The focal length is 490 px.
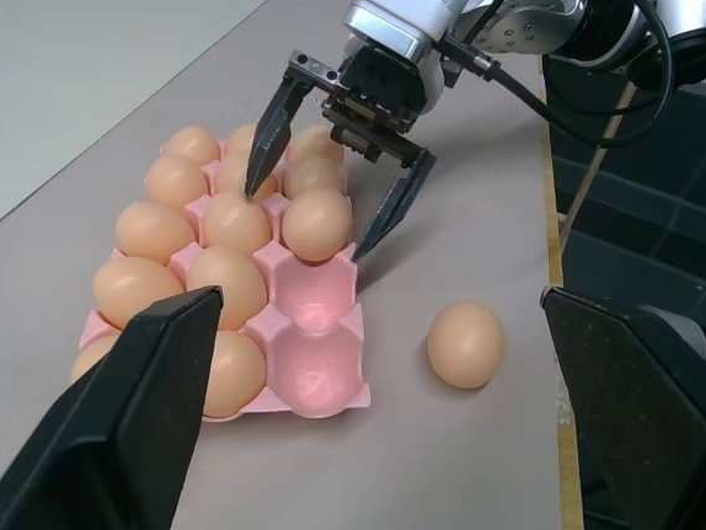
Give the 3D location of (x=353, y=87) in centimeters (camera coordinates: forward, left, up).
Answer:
(26.1, 0.0, 9.5)

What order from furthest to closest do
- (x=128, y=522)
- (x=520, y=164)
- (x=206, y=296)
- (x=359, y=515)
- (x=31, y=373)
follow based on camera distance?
1. (x=520, y=164)
2. (x=31, y=373)
3. (x=359, y=515)
4. (x=206, y=296)
5. (x=128, y=522)

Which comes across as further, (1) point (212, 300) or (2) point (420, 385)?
(2) point (420, 385)

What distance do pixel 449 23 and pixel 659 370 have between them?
23.1 centimetres

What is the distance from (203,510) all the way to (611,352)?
0.180m

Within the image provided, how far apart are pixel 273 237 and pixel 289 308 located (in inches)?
1.90

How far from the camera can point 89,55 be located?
0.535m

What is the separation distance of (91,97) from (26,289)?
0.262 metres

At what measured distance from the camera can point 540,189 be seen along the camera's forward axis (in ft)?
1.265

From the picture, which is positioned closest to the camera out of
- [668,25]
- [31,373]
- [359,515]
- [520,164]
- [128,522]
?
[128,522]

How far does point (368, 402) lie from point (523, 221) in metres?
0.206

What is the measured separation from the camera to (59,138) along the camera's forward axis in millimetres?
404

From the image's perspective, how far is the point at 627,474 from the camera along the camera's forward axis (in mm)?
76

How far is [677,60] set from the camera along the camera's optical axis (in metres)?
0.333

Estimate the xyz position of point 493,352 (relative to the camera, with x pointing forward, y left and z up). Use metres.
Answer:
(0.231, -0.067, -0.042)

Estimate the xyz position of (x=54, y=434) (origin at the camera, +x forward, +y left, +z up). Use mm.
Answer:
(58, 38, -21)

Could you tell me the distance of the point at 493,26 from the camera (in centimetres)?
30.9

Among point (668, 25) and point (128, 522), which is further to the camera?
point (668, 25)

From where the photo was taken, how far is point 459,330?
23.4cm

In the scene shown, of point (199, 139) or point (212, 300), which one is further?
point (199, 139)

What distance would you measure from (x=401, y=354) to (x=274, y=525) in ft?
0.350

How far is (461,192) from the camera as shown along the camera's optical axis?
0.376 m

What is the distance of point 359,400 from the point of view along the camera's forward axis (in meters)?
0.209
